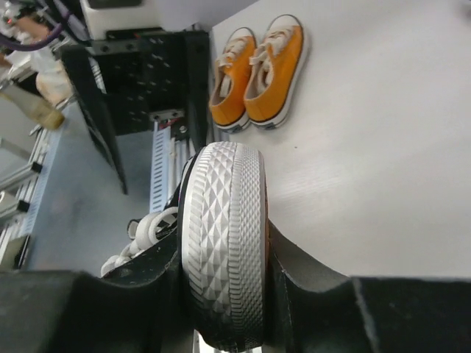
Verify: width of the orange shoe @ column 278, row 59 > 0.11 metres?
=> no
